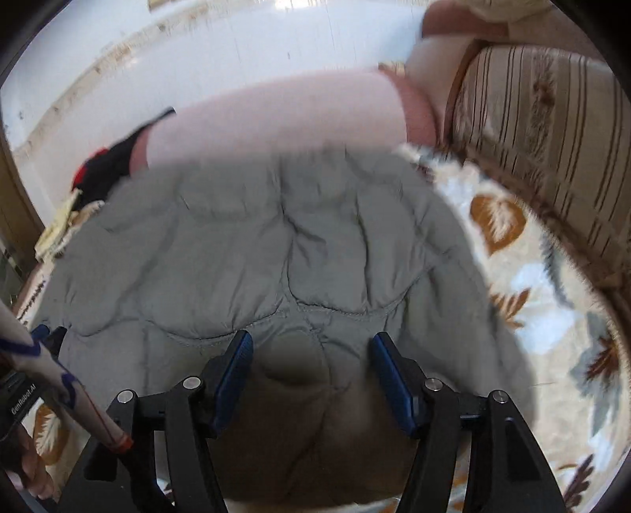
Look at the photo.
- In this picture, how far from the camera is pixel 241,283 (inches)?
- Estimated at 5.8 in.
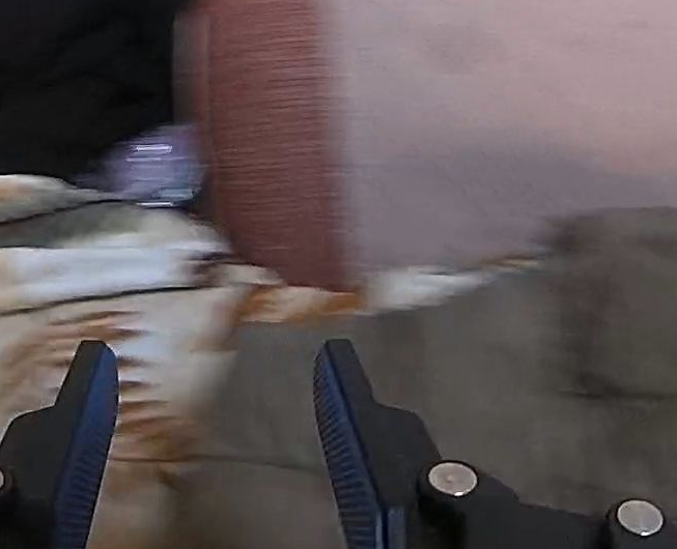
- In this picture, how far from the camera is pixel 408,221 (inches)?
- Estimated at 17.4 in.
